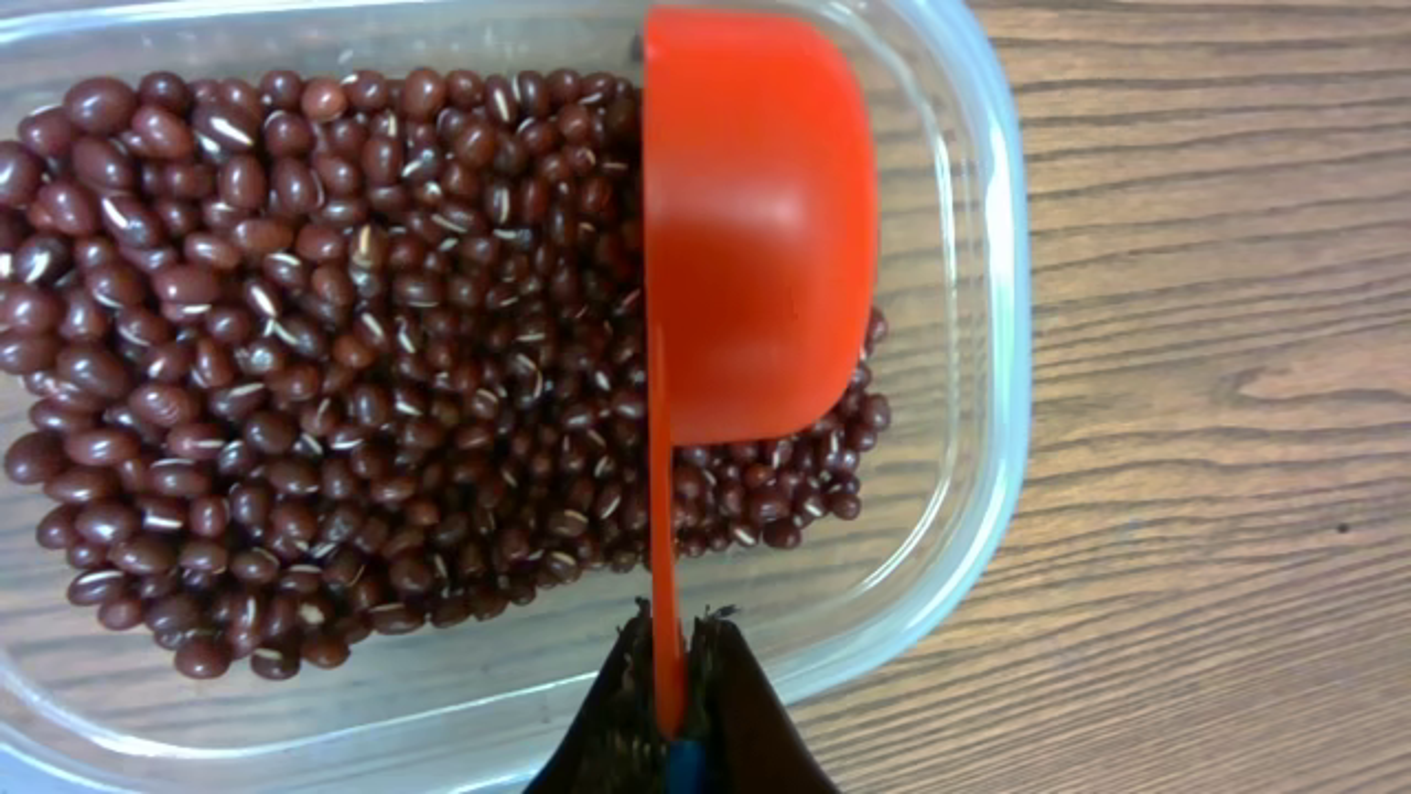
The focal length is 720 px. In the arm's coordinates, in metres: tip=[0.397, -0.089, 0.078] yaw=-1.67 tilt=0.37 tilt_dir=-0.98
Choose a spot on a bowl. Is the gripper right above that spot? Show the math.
Bowl: at (444, 709)
Where the gripper would land: (632, 530)
Error right in the picture ≈ -0.040 m
Error up in the picture ≈ -0.058 m
Picture right, in the arm's axes = (cos(yaw), sin(yaw)) = (cos(-1.67), sin(-1.67)) = (-0.099, -0.995)
Picture up, in the arm's axes = (-sin(yaw), cos(yaw)) = (0.995, -0.099)
Move = error right * picture right + error up * picture up = -0.040 * (-0.099, -0.995) + (-0.058) * (0.995, -0.099) = (-0.054, 0.046) m
Goal = tip + move = (0.397, -0.089) + (-0.054, 0.046) = (0.343, -0.043) m
Distance to move = sqrt((-0.054)^2 + 0.046^2) = 0.071 m
Lined up (within 0.02 m)? 0.071 >= 0.02, so no
